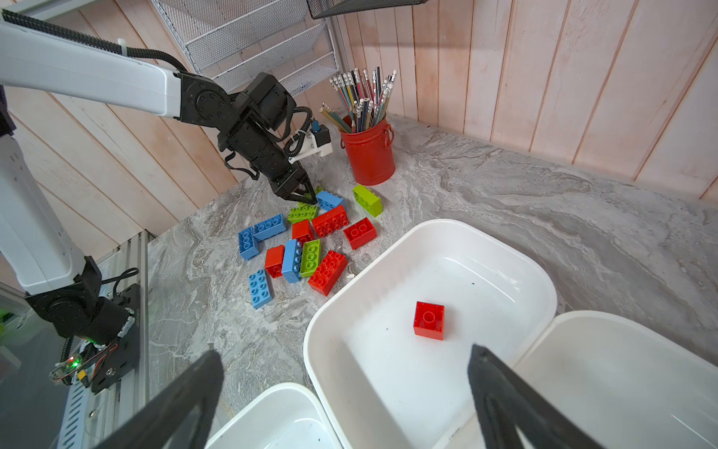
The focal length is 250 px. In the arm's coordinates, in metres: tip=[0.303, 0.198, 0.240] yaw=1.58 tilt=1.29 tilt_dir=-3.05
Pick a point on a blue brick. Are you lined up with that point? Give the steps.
Blue brick: pixel (292, 250)
Where the gripper would land if it went straight down: (407, 447)
Gap right in the picture ≈ -0.143 m
Gap up in the picture ≈ 0.245 m
Picture right, in the arm's axes = (cos(yaw), sin(yaw)) = (cos(1.58), sin(1.58)) = (-0.009, 1.000)
Picture up, in the arm's axes = (-sin(yaw), cos(yaw)) = (-1.000, -0.009)
Move = gap right · picture right + gap up · picture up = -0.143 · (-0.009, 1.000) + 0.245 · (-1.000, -0.009) = (-0.244, -0.145) m
New position = tip + move = (0.303, 0.198) + (-0.244, -0.145) = (0.059, 0.053) m
Distance to move = √((-0.244)² + (-0.145)²) = 0.284 m
Lined up (within 0.02 m)? 0.284 ≥ 0.02, so no
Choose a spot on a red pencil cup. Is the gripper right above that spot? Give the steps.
Red pencil cup: pixel (367, 145)
Where the gripper would land if it went straight down: (407, 447)
Gap right in the picture ≈ 0.015 m (as if seen from straight overhead; perspective puts the point's pixel left of the landing spot)
Gap up in the picture ≈ 0.393 m
Picture right, in the arm's axes = (cos(yaw), sin(yaw)) = (cos(1.58), sin(1.58)) = (-0.009, 1.000)
Picture up, in the arm's axes = (-sin(yaw), cos(yaw)) = (-1.000, -0.009)
Move = gap right · picture right + gap up · picture up = 0.015 · (-0.009, 1.000) + 0.393 · (-1.000, -0.009) = (-0.393, 0.011) m
New position = tip + move = (0.303, 0.198) + (-0.393, 0.011) = (-0.090, 0.209) m
Distance to move = √((-0.393)² + 0.011²) = 0.393 m
Lined up (within 0.02 m)? 0.393 ≥ 0.02, so no
